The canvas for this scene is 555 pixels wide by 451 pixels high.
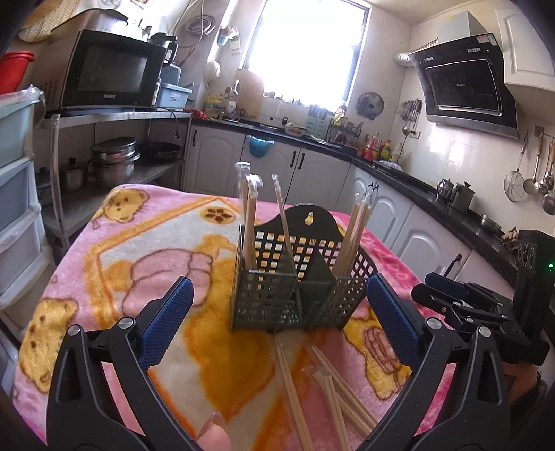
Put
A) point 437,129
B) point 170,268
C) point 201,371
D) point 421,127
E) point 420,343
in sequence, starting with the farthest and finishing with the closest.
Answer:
point 421,127 → point 437,129 → point 170,268 → point 201,371 → point 420,343

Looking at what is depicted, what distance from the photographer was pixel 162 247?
0.356m

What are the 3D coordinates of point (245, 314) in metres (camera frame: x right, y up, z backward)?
(-0.039, -0.115, -0.245)

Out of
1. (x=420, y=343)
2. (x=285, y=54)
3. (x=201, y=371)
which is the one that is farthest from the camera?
(x=285, y=54)

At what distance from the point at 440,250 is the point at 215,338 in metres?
0.775

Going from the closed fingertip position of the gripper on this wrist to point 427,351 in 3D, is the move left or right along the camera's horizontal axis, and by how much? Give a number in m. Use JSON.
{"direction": "right", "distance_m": 0.053}

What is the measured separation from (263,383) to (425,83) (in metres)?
1.956

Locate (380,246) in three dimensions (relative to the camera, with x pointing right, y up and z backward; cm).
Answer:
(31.9, -7.8, -60.1)

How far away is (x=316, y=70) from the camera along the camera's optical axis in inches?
70.03

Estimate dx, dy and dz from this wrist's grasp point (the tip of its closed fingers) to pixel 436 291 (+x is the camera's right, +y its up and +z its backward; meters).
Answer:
(0.146, -0.030, -0.017)

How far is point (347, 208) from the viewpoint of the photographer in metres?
1.517

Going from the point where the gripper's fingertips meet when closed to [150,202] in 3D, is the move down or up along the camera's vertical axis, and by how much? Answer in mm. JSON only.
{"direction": "up", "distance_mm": 83}

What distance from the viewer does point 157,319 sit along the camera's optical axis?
0.232 ft

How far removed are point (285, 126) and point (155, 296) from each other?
197.3 cm

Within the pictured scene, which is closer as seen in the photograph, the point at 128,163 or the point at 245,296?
the point at 245,296

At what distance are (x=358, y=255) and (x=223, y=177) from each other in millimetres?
1450

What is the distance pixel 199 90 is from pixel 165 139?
1.733 ft

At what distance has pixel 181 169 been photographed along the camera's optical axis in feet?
4.919

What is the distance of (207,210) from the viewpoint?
53.5 cm

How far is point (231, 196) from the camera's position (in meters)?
1.661

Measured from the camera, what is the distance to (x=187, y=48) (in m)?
1.222

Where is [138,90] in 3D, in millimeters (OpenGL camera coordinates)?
(-505, 480, -550)

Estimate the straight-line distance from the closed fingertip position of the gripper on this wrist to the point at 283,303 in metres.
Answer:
0.132

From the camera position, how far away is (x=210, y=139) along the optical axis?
1.451m

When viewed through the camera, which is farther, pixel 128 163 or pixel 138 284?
pixel 128 163

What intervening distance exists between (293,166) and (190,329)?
145.3 cm

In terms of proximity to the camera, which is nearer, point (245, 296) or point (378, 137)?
point (245, 296)
